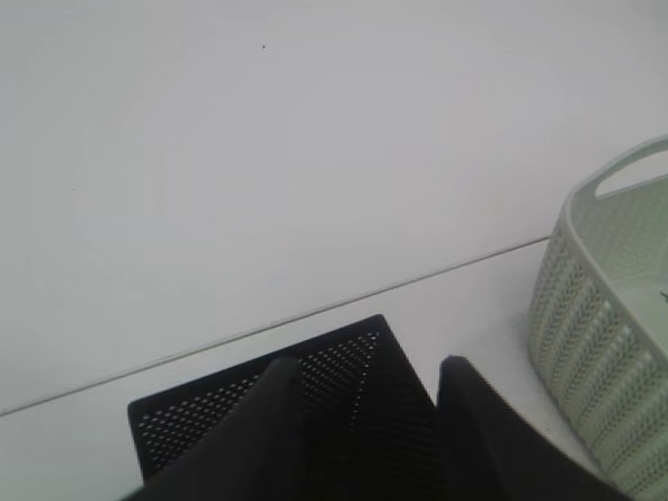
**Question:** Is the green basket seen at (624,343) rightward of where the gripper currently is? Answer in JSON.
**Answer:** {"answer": true}

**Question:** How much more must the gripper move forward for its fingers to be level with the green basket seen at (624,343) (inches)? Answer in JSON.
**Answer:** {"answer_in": 3.1}

